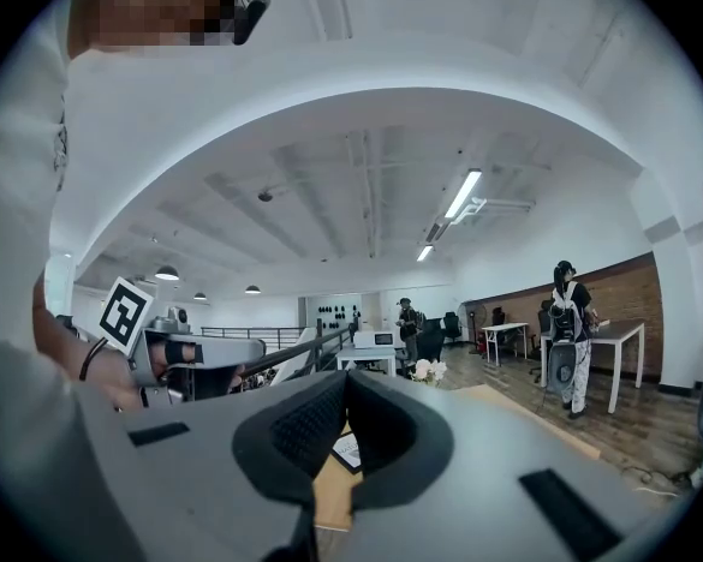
How far would I have to move to get from the surface at column 373, row 226 to the surface at column 451, row 162 in a straight line, in centimeters?
=> ~221 centimetres.
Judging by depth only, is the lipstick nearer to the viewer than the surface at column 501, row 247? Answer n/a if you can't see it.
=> n/a
Point to the flowers. Answer n/a if you can't see it.
=> column 427, row 369
